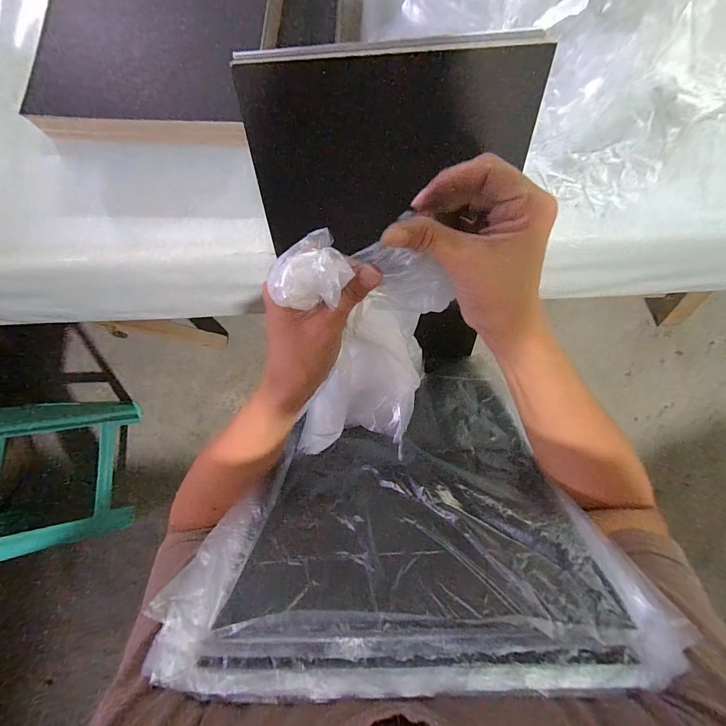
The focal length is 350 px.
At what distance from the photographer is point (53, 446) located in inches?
45.58

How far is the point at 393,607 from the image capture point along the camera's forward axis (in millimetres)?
217

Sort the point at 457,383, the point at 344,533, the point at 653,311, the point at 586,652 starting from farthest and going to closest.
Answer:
1. the point at 653,311
2. the point at 457,383
3. the point at 344,533
4. the point at 586,652

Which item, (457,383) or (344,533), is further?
(457,383)

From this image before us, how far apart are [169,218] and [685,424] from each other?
1.51 meters

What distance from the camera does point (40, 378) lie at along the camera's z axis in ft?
3.45

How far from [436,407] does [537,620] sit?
0.22 meters

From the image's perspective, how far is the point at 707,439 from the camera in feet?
3.68

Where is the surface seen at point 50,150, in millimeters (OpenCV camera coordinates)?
(-399, -271, 442)

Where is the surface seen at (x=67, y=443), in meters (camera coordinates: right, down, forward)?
(-1.012, 0.275, 1.187)

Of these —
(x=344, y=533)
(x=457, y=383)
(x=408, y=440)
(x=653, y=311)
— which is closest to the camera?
(x=344, y=533)

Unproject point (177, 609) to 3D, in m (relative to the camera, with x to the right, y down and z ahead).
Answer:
(-0.114, 0.151, 0.212)

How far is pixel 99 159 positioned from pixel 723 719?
0.71 metres

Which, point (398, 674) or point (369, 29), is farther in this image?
point (369, 29)

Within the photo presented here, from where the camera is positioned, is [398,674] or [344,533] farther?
[344,533]

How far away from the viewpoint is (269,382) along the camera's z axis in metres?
0.26

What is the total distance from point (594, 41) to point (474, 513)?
51.6 centimetres

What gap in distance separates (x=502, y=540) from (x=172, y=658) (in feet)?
0.73

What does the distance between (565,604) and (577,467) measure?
0.10 meters

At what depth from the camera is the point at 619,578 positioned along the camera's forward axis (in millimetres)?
217

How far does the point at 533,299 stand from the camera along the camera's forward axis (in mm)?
208

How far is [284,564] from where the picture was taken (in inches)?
9.86

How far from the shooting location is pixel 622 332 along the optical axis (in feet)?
3.68
